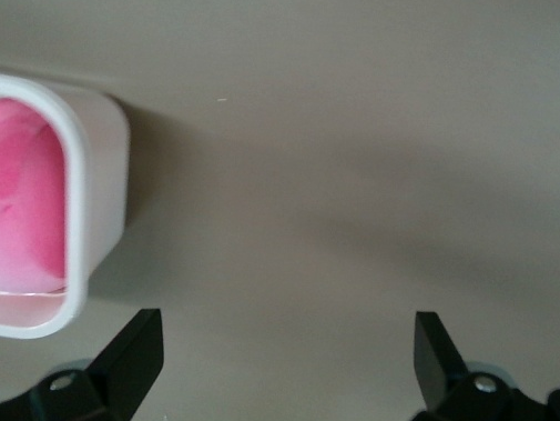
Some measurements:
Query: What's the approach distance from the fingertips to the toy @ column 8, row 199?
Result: Roughly 22 centimeters
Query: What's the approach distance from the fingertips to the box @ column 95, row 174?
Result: Roughly 23 centimeters
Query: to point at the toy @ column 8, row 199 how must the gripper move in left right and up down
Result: 27 centimeters left, then 0 centimeters up
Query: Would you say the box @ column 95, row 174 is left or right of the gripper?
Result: Left
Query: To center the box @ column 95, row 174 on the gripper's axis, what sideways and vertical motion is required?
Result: 19 centimeters left, then 3 centimeters up
